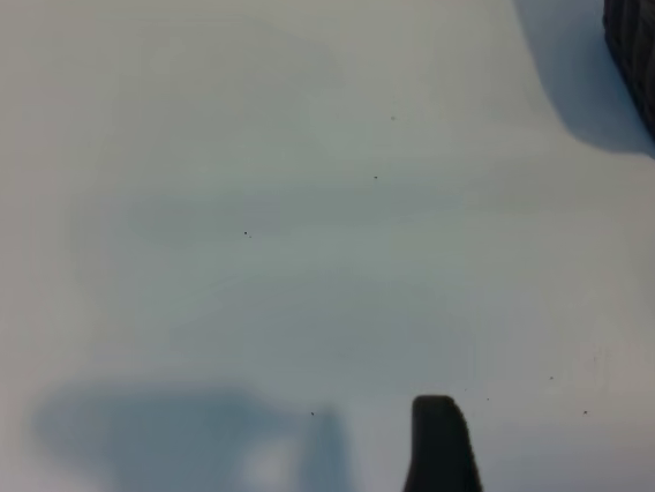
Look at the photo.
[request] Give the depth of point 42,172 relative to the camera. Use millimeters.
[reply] Around 340 millimeters.
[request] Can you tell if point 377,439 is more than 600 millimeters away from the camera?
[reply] No.
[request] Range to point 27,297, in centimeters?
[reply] Around 30.4 centimeters.
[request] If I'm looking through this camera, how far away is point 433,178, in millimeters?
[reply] Around 334 millimeters.
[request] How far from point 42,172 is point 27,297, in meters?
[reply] Around 0.078 meters.
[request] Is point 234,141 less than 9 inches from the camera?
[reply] No.
